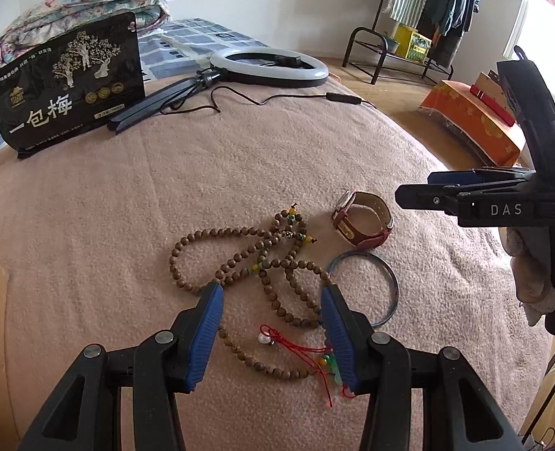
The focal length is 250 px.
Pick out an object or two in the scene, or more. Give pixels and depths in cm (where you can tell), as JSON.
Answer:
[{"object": "brown bead necklace", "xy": [245, 262]}, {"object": "pink blanket", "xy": [107, 213], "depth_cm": 19.7}]

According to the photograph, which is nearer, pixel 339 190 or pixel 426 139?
pixel 339 190

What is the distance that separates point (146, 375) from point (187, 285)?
0.389ft

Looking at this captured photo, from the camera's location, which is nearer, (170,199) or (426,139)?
(170,199)

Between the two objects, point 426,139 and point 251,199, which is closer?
point 251,199

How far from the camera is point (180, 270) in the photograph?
181 millimetres

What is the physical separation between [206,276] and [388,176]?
0.248 meters

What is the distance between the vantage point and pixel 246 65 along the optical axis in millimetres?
382

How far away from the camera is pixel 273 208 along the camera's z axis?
23.1 cm

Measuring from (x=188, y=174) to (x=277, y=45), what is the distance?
1753mm

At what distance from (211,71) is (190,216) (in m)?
0.312

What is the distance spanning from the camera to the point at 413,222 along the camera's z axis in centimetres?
25.4

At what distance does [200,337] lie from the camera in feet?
0.261

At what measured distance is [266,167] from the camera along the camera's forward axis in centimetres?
26.5

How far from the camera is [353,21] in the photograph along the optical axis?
4.963 feet

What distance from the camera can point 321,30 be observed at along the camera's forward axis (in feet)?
4.920

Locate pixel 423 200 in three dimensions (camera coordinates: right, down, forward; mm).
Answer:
(109, -19, 164)

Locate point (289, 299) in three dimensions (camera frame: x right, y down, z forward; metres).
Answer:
(0.009, 0.055, 0.182)
